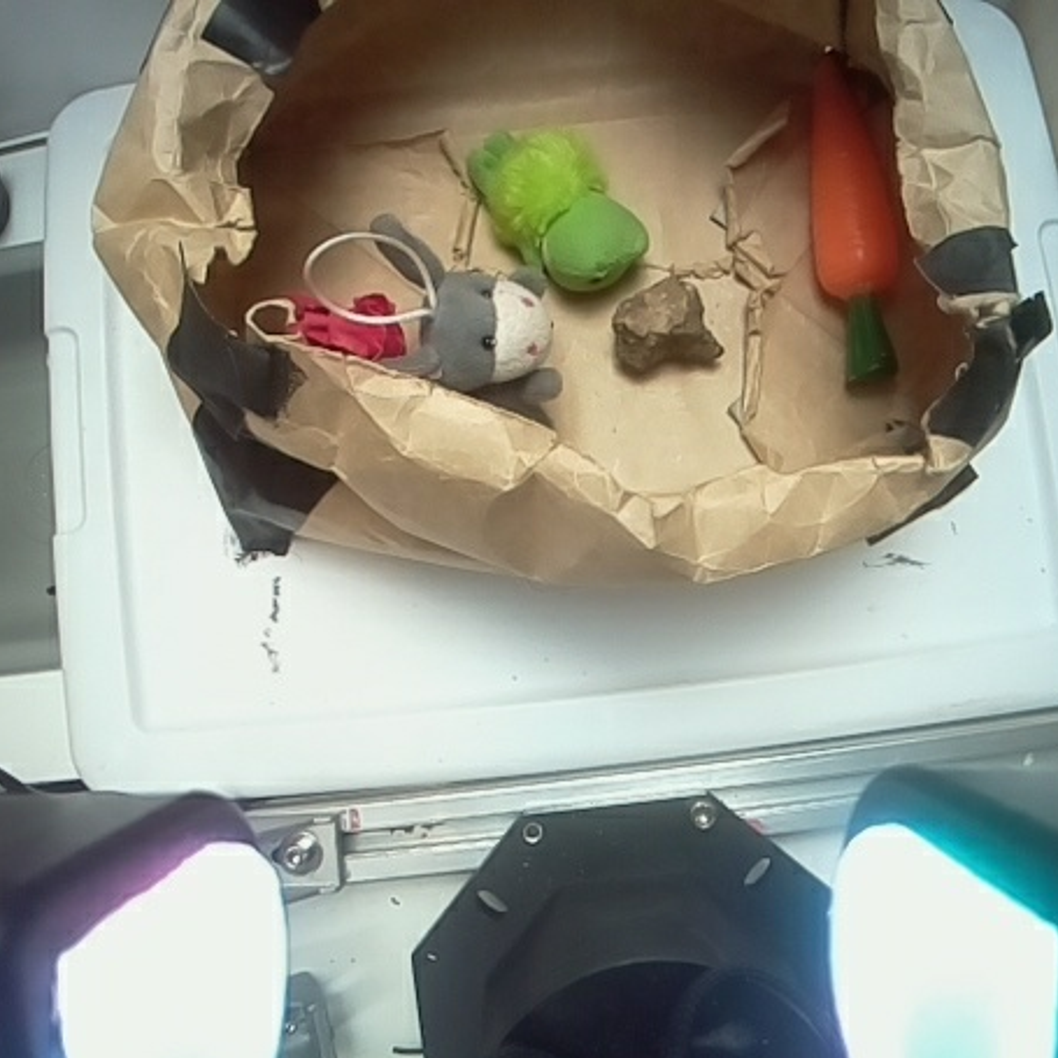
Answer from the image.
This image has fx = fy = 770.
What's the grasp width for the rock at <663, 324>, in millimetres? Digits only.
34

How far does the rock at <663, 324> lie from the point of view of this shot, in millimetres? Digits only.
275

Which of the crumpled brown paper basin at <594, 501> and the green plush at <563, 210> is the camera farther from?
green plush

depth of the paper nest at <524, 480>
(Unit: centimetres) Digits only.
17.7

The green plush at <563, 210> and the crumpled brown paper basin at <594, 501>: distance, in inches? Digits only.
6.3

